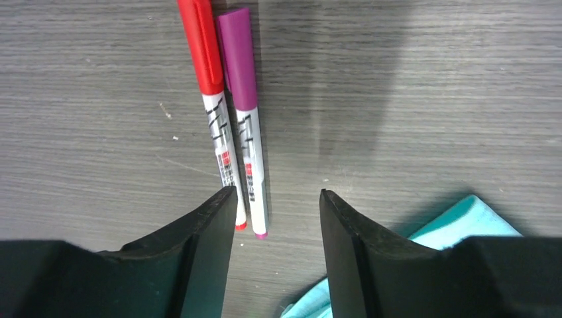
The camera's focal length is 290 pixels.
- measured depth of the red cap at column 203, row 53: 0.11 m
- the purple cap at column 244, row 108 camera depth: 0.13 m
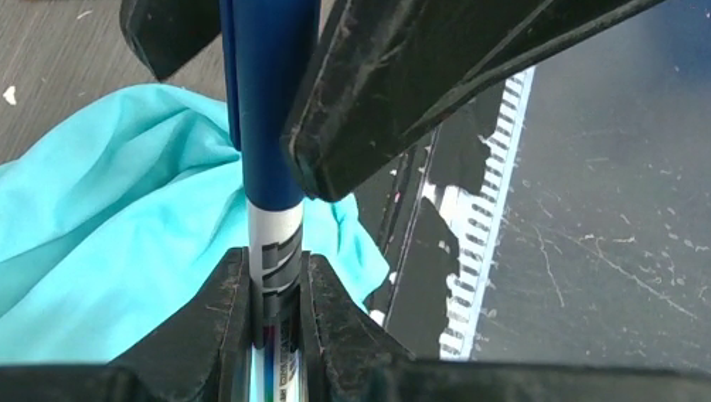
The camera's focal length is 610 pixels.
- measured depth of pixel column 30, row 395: 0.03 m
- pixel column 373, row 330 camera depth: 0.09 m
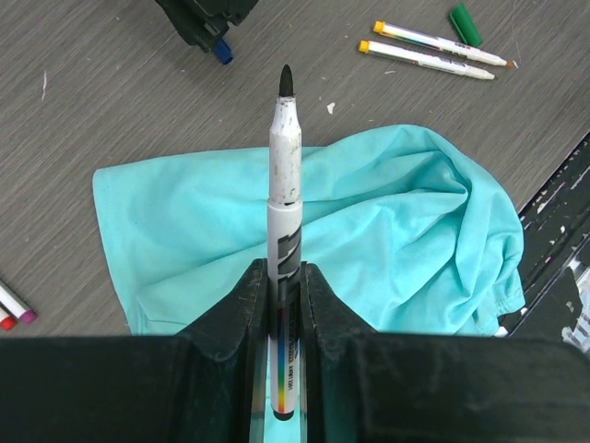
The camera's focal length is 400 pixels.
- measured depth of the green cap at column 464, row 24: 0.36 m
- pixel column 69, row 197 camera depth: 0.32 m
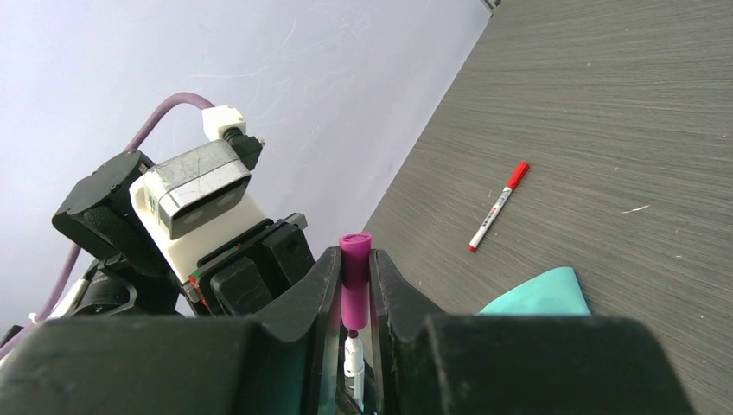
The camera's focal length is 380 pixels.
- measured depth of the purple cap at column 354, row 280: 0.14 m
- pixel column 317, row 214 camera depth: 0.77 m
